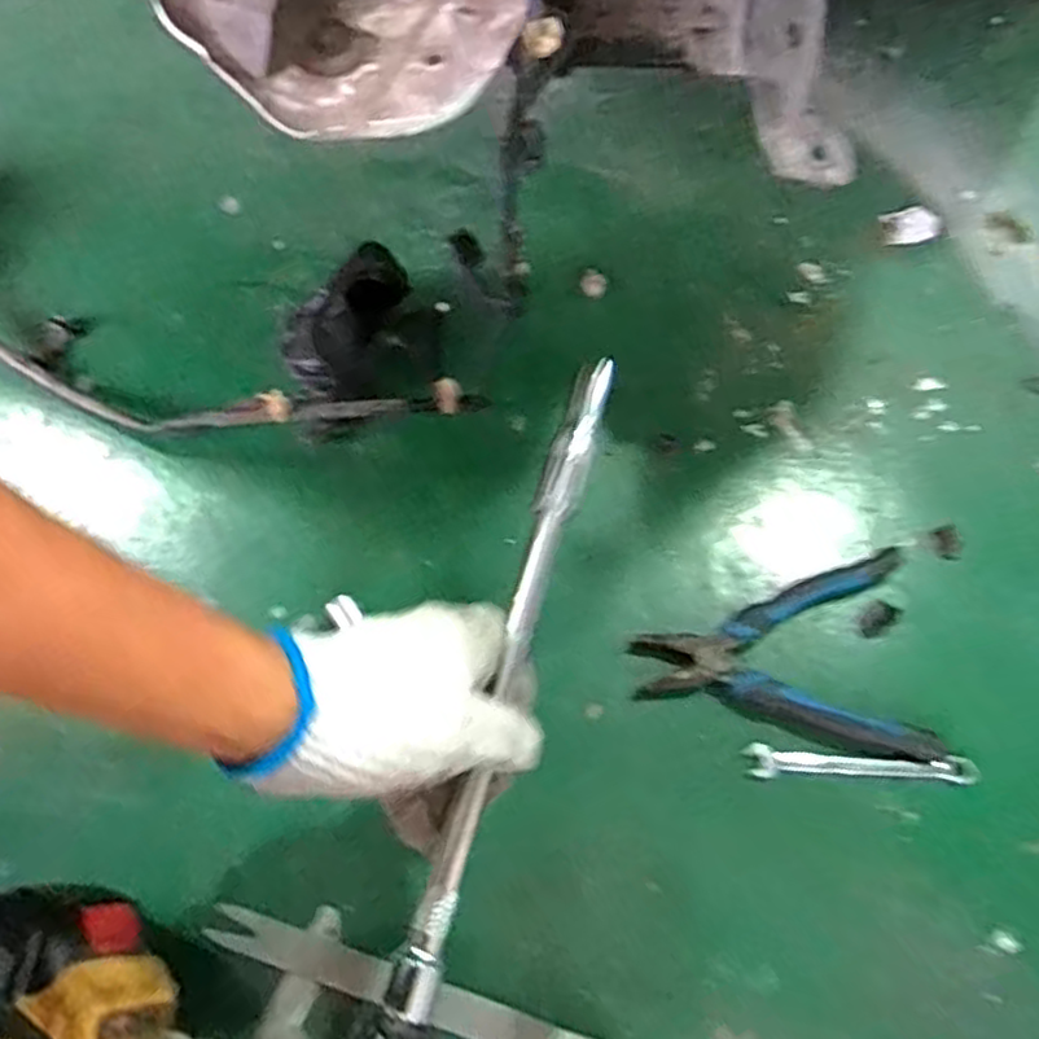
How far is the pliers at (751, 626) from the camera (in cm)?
55.7
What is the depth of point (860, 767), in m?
0.532
